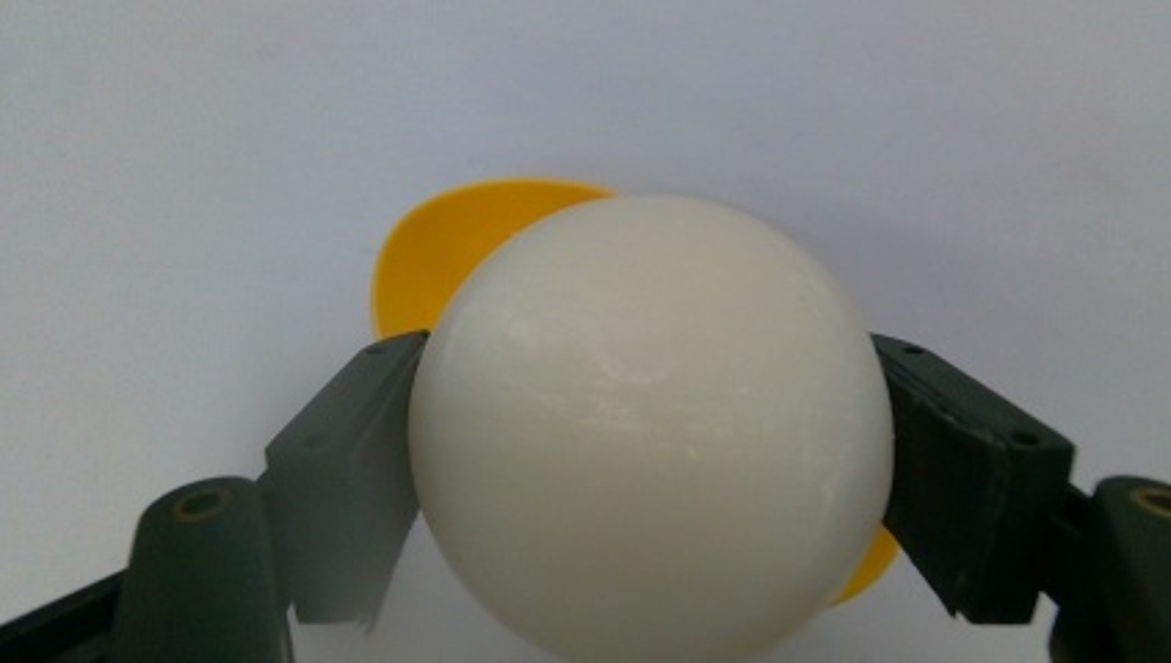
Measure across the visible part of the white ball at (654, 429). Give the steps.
Real size ≈ 6.3 cm
Edges: (412, 429), (890, 429)
Size in pixels = 890 − 412 = 478 px
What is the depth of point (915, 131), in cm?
20.2
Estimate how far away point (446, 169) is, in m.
0.215
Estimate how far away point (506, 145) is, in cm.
21.6
